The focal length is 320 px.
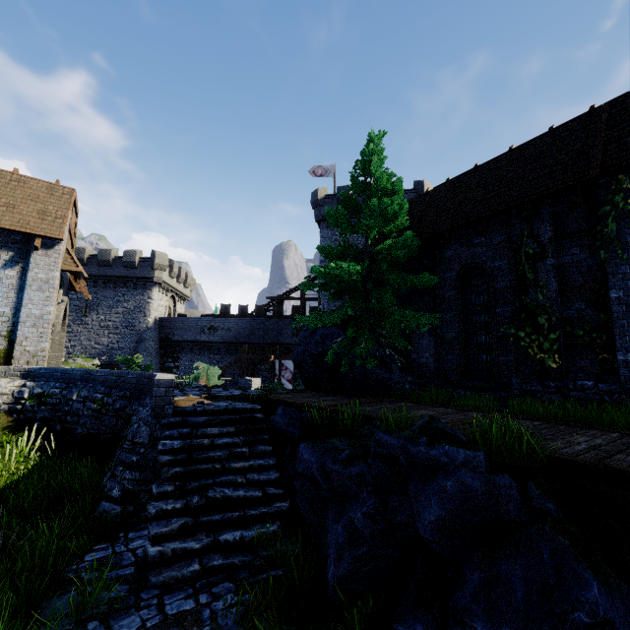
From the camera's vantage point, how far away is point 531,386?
8.77 m

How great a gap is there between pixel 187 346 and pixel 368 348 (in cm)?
2858

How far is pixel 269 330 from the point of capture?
3325cm

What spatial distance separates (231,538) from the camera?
492cm

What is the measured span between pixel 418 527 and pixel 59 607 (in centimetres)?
450

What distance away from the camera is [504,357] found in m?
9.67

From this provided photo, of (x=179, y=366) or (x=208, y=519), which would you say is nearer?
(x=208, y=519)

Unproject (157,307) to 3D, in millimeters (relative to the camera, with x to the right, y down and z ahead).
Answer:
(-17100, -799, 34094)

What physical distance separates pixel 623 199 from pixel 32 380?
1833 centimetres

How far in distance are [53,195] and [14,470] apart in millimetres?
12318

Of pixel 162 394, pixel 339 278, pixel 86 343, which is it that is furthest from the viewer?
pixel 86 343

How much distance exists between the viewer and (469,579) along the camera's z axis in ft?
9.41

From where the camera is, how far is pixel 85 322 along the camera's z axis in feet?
106

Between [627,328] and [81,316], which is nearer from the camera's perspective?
[627,328]

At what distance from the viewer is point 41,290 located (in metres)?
13.0

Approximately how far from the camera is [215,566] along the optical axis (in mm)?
4535

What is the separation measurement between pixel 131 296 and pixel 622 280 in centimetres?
3701

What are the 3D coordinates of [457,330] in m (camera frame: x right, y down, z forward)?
(4.95, 0.53, 10.95)

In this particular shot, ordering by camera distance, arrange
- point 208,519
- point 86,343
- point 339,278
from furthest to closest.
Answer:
point 86,343, point 339,278, point 208,519

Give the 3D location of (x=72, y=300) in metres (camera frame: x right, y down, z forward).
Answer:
(-25.13, -1.48, 32.62)

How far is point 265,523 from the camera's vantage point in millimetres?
5336

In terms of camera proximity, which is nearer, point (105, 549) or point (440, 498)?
point (440, 498)

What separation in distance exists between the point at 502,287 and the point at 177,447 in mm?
10023
